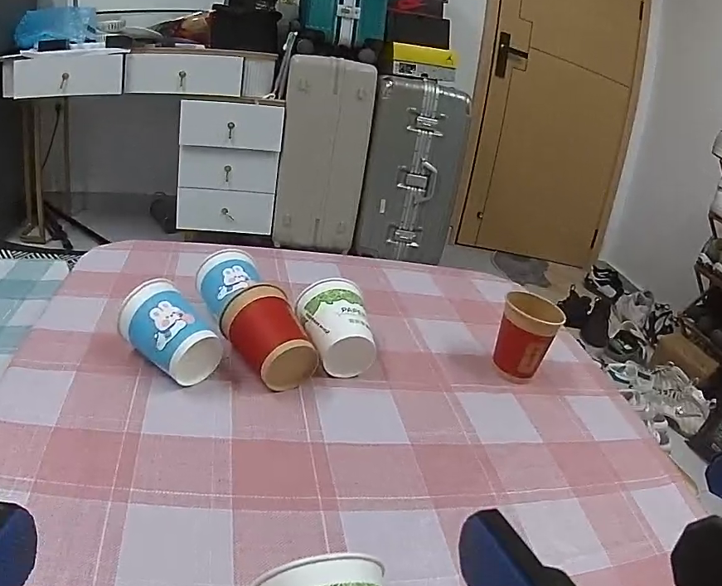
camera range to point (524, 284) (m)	2.3
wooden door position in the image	(551, 58)
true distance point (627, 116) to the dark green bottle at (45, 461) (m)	Not found
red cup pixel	(268, 337)
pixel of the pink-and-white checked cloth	(302, 462)
